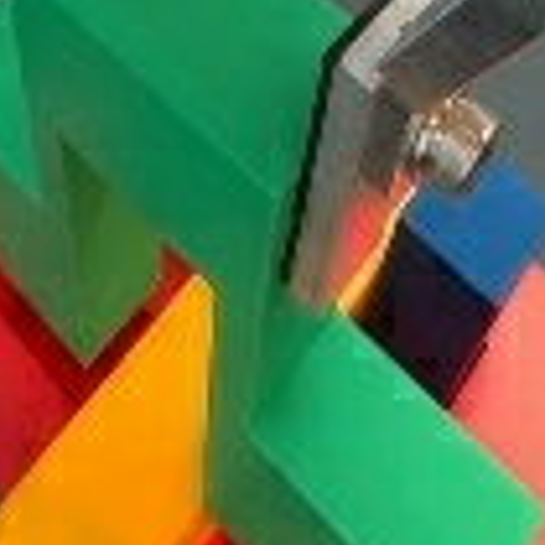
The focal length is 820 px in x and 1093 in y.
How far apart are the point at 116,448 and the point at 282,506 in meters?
0.051

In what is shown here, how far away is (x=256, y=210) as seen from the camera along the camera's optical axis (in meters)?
0.131

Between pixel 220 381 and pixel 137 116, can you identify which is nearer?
pixel 137 116

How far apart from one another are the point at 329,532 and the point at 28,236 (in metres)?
0.096

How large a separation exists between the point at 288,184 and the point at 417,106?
0.024 m

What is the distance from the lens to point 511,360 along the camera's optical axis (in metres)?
0.269

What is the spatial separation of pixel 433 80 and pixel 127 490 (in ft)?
0.408

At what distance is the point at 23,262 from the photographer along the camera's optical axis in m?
0.219

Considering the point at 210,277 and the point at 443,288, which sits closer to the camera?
the point at 210,277

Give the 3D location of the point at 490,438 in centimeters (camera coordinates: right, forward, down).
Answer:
(6.4, 25.7, 3.7)

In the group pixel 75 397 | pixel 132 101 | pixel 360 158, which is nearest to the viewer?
pixel 360 158

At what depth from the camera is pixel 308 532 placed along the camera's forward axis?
176 mm

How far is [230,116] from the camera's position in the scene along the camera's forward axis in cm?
13.2

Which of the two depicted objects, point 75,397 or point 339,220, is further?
point 75,397

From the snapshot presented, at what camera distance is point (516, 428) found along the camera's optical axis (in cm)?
25.9

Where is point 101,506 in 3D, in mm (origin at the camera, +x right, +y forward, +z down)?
(-43, 201, 44)

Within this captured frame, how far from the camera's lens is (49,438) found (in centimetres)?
23.6

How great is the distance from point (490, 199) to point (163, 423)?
0.095m

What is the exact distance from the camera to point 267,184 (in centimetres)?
12.6

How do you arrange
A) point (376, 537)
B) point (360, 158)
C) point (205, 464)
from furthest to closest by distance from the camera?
point (205, 464) > point (376, 537) > point (360, 158)

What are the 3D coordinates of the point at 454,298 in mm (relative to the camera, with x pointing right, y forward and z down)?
(45, 218, 5)

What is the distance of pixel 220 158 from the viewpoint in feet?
0.427

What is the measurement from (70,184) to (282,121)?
0.209 feet
